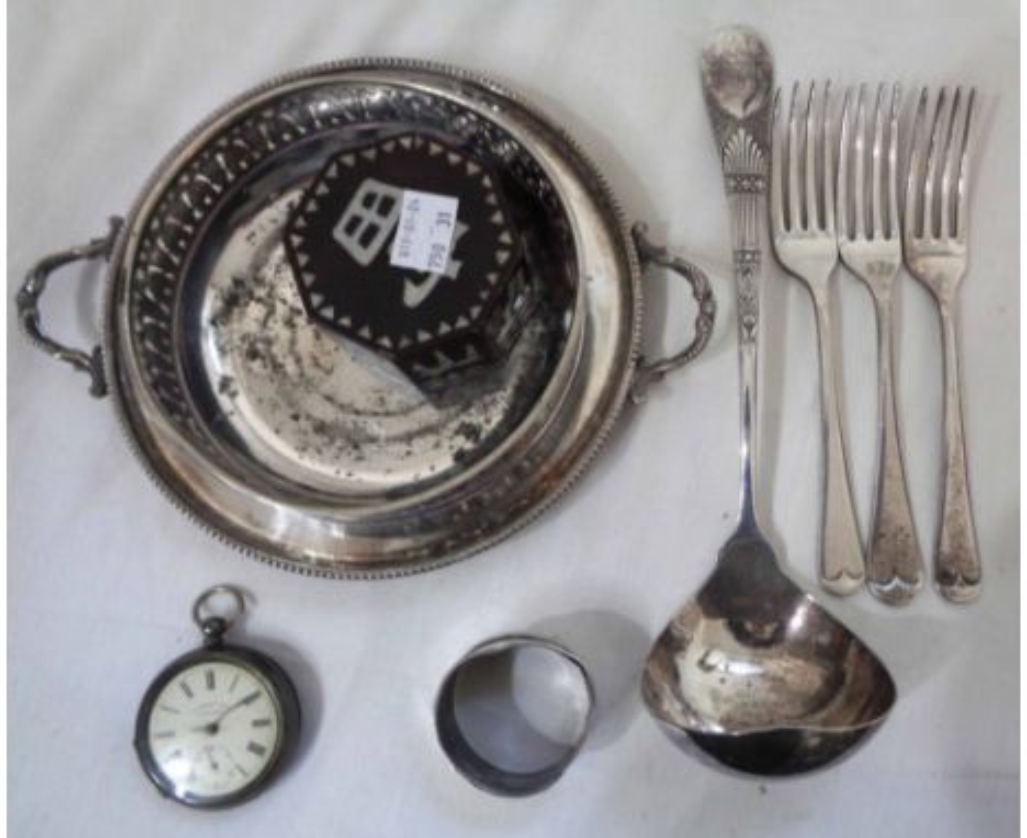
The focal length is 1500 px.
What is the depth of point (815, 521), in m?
0.50
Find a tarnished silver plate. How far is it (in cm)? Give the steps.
Position in the image: (328, 395)
Endpoints: (31, 336), (709, 330)
Size in the image = sqrt((709 - 31)^2 + (336 - 330)^2) = 678 px
Physical size ≈ 22.9 cm
Depth = focal length * physical size / size in the image = 1500 * 22.9 / 678 = 50.7 cm
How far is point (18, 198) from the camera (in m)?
0.53
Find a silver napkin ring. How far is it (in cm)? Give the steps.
Position in the image: (514, 714)
Endpoints: (468, 779), (560, 646)
Size in the image = sqrt((560 - 468)^2 + (779 - 646)^2) = 162 px
Physical size ≈ 5.3 cm
Depth = focal length * physical size / size in the image = 1500 * 5.3 / 162 = 49.1 cm
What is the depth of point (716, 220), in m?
0.52
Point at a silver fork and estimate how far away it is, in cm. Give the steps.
Position in the image: (878, 275)
Endpoints: (861, 86), (896, 604)
Size in the image = sqrt((896 - 861)^2 + (604 - 86)^2) = 519 px
Physical size ≈ 17.6 cm
Depth = focal length * physical size / size in the image = 1500 * 17.6 / 519 = 50.9 cm
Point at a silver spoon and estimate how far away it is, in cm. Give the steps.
Position in the image: (749, 608)
Endpoints: (736, 29), (769, 773)
Size in the image = sqrt((769 - 736)^2 + (773 - 29)^2) = 745 px
Physical size ≈ 24.1 cm
Depth = focal length * physical size / size in the image = 1500 * 24.1 / 745 = 48.5 cm
